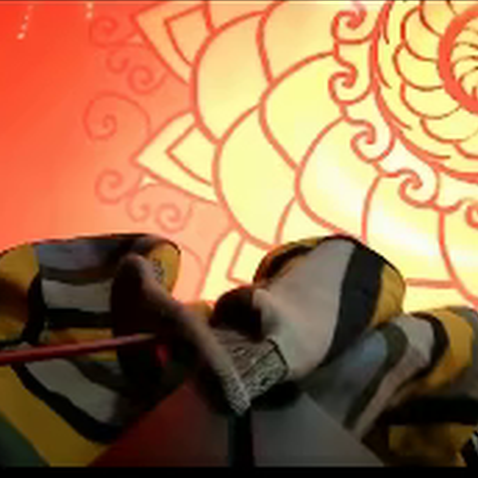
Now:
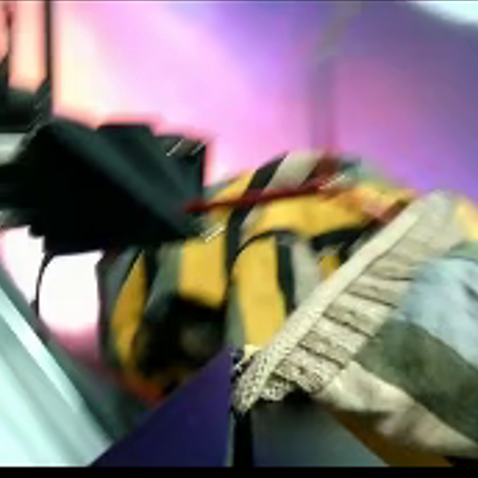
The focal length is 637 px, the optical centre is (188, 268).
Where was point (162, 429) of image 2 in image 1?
on the gripper
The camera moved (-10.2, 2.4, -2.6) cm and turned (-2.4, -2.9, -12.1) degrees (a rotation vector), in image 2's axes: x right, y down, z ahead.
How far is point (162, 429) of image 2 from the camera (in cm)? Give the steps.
Match in image 1: it moves with the camera, so can't triangulate
Estimated depth ~ 11.4 cm
